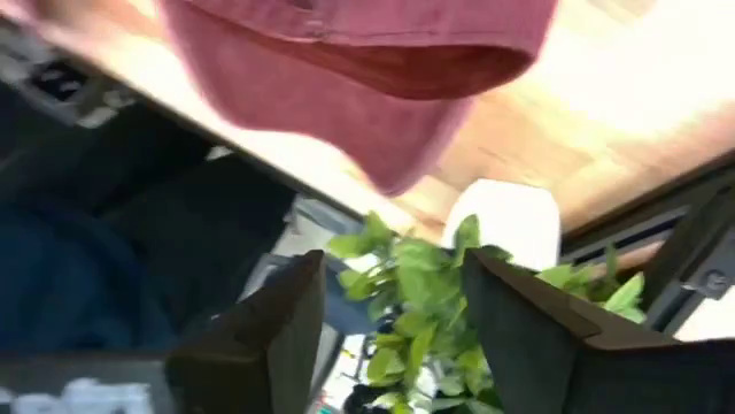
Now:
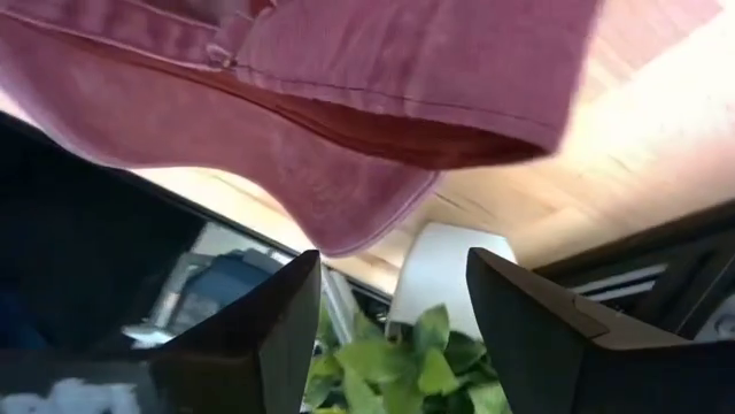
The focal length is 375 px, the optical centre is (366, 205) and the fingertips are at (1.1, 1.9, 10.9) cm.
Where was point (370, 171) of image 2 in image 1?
[421, 116]
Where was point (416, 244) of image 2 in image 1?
[463, 198]
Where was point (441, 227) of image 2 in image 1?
[490, 182]
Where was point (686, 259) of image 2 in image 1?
[711, 198]
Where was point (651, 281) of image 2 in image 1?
[681, 222]
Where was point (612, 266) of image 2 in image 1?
[644, 212]
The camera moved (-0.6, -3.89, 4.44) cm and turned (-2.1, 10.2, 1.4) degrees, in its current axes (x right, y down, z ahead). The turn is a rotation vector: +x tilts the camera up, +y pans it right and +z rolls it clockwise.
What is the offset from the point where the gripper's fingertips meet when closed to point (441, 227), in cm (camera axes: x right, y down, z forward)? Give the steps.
Same point in image 1: (490, 182)
Lens distortion: small
Without the rotation = (490, 182) rotated by (2.1, -10.2, -1.4) degrees = (419, 167)
Shift in y = 167 - 227 = -60 px
Pixels from centre = 167 - 205 = -38 px
Depth = (focal length · move down - pixels from centre · move ahead) / shift = (375 · (-3.89) - (-38) · 4.44) / (-60) = (-1458.75 - (-168.72)) / (-60) = -1290.03 / (-60) = 21.5 cm
Right of the camera = (x - centre x) · depth / focal length = (441 - 366) · 21.5 / 375 = 4.3 cm
Down from the camera = (y - centre y) · depth / focal length = (227 - 205) · 21.5 / 375 = 1.3 cm
Offset = (right, down, depth) - fingertips = (4.3, 1.3, 21.5) - (1.1, 1.9, 10.9) = (3.2, -0.6, 10.6) cm
Between the fingers? no
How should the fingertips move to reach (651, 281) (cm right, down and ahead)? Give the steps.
Same point in image 1: (681, 222)
Lens distortion: small
Without the rotation = (681, 222) rotated by (2.1, -10.2, -1.4) degrees = (581, 201)
Shift in y = 201 - 281 = -80 px
Pixels from centre = 201 - 205 = -4 px
Depth = (focal length · move down - pixels from centre · move ahead) / shift = (375 · (-3.89) - (-4) · 4.44) / (-80) = (-1458.75 - (-17.76)) / (-80) = -1440.99 / (-80) = 18.0 cm
Right of the camera ≈ 13.9 cm
Down from the camera ≈ 3.7 cm
Offset = (right, down, depth) - fingertips = (13.9, 3.7, 18.0) - (1.1, 1.9, 10.9) = (12.8, 1.8, 7.1) cm
Between the fingers? no
